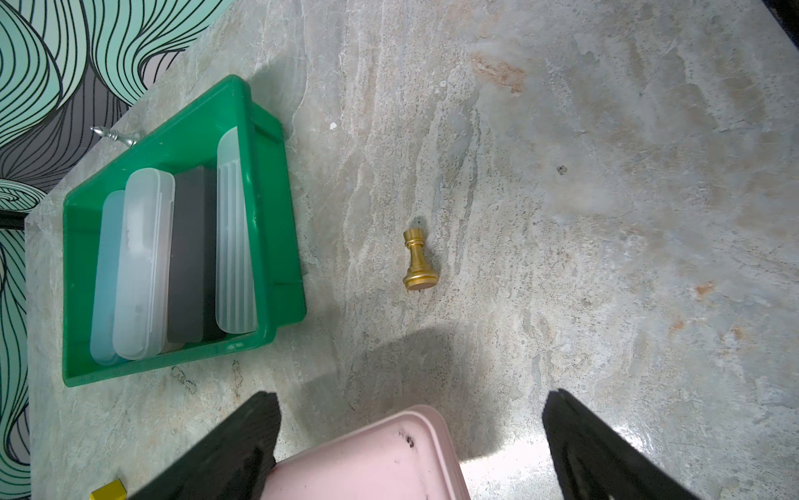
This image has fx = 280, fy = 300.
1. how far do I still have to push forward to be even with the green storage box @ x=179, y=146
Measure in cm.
Looks like 27.5 centimetres.
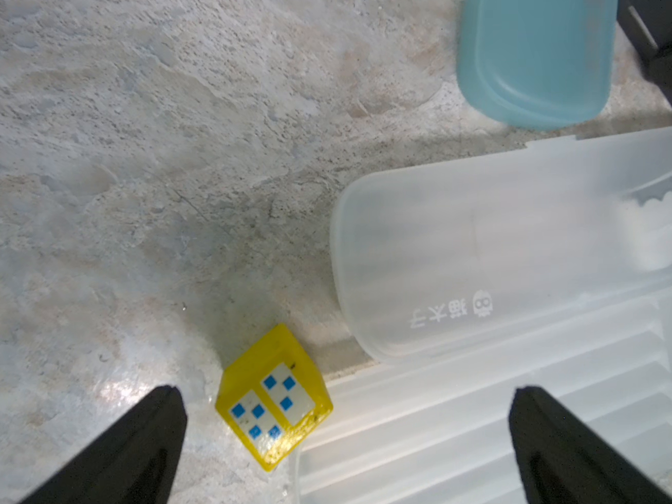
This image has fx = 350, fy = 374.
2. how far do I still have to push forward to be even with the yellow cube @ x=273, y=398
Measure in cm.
Looks like 1.3 centimetres.
